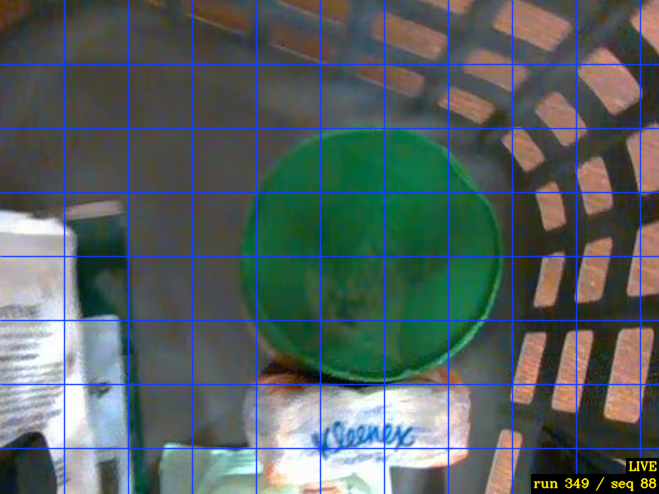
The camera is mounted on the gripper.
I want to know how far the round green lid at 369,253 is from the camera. 13.5 cm
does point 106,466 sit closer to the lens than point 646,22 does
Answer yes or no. No
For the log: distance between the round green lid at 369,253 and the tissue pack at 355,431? 4.4 cm
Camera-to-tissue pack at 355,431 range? 13.1 cm
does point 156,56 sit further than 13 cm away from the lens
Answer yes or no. Yes
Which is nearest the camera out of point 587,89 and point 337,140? Point 337,140
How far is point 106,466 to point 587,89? 20.2 cm
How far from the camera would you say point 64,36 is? 22.6 cm
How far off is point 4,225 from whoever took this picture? 17.8 cm
